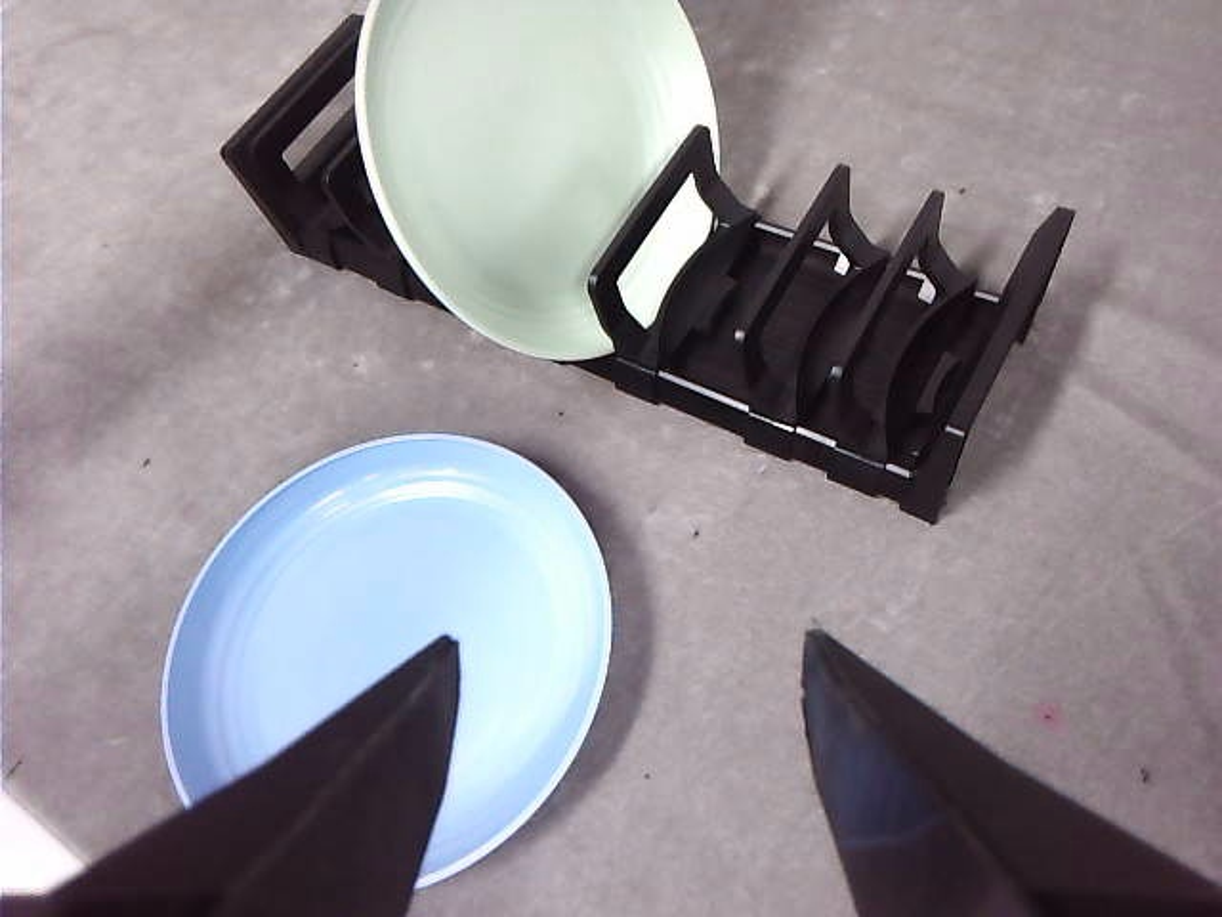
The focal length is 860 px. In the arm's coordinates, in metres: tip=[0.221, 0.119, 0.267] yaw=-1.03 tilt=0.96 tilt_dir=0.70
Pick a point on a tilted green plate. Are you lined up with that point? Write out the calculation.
Tilted green plate: at (527, 165)
Where the gripper would land, going straight down: (758, 878)
Offset right in the picture ≈ -0.079 m
Offset up in the picture ≈ 0.290 m
Picture right, in the arm's axes = (cos(yaw), sin(yaw)) = (cos(-1.03), sin(-1.03)) = (0.515, -0.857)
Picture up, in the arm's axes = (-sin(yaw), cos(yaw)) = (0.857, 0.515)
Move = offset right × picture right + offset up × picture up = -0.079 × (0.515, -0.857) + 0.290 × (0.857, 0.515) = (0.208, 0.217) m
Goal = tip + move = (0.221, 0.119) + (0.208, 0.217) = (0.429, 0.336) m
Length of the move = √(0.208² + 0.217²) = 0.301 m
Lined up (within 0.02 m)? 0.301 ≥ 0.02, so no
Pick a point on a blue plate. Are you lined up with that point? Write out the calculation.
Blue plate: at (380, 640)
Where the gripper would land, going straight down: (758, 878)
Offset right in the picture ≈ -0.161 m
Offset up in the picture ≈ 0.097 m
Picture right, in the arm's axes = (cos(yaw), sin(yaw)) = (cos(-1.03), sin(-1.03)) = (0.515, -0.857)
Picture up, in the arm's axes = (-sin(yaw), cos(yaw)) = (0.857, 0.515)
Move = offset right × picture right + offset up × picture up = -0.161 × (0.515, -0.857) + 0.097 × (0.857, 0.515) = (0.000, 0.188) m
Goal = tip + move = (0.221, 0.119) + (0.000, 0.188) = (0.221, 0.307) m
Length of the move = √(0.000² + 0.188²) = 0.188 m
Lined up (within 0.02 m)? 0.188 ≥ 0.02, so no
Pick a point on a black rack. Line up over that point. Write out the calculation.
Black rack: at (841, 363)
Where the gripper would land, going straight down: (758, 878)
Offset right in the picture ≈ 0.050 m
Offset up in the picture ≈ 0.171 m
Picture right, in the arm's axes = (cos(yaw), sin(yaw)) = (cos(-1.03), sin(-1.03)) = (0.515, -0.857)
Picture up, in the arm's axes = (-sin(yaw), cos(yaw)) = (0.857, 0.515)
Move = offset right × picture right + offset up × picture up = 0.050 × (0.515, -0.857) + 0.171 × (0.857, 0.515) = (0.172, 0.045) m
Goal = tip + move = (0.221, 0.119) + (0.172, 0.045) = (0.393, 0.164) m
Length of the move = √(0.172² + 0.045²) = 0.178 m
Lined up already (within 0.02 m)? 0.178 ≥ 0.02, so no
